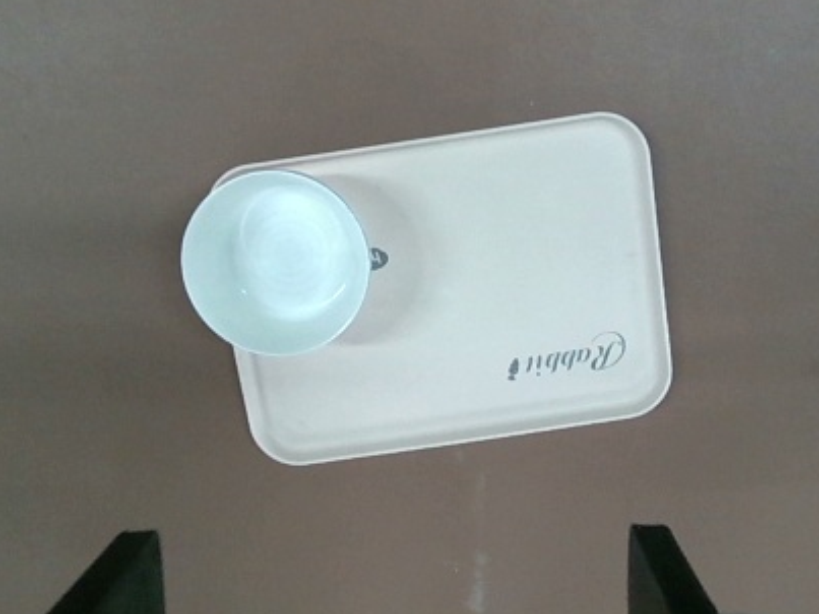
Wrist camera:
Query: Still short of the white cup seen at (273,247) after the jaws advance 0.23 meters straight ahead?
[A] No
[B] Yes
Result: B
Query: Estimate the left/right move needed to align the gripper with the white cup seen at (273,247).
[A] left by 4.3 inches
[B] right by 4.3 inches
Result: A
